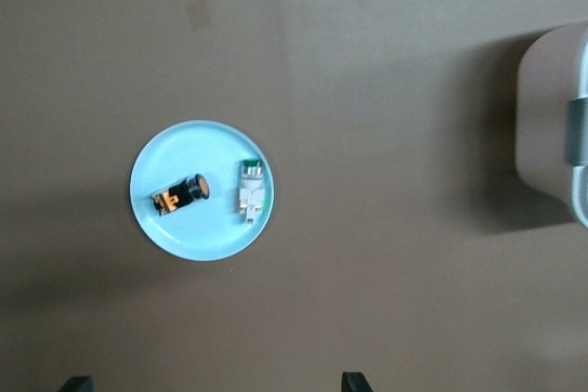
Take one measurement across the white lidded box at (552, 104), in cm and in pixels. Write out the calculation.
True span ≈ 18.4 cm
Edge pixels: (552, 31), (552, 196)
Span in pixels = 196 − 31 = 165 px
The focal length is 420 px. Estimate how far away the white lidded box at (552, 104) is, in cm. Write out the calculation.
Distance = focal length × true span / span in pixels = 420 × 18.4 / 165 = 46.8 cm
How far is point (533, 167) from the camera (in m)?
0.502
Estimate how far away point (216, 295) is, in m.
0.605
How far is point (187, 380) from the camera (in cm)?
64.7
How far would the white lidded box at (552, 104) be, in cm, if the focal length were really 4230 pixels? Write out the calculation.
Distance = focal length × true span / span in pixels = 4230 × 18.4 / 165 = 471.7 cm
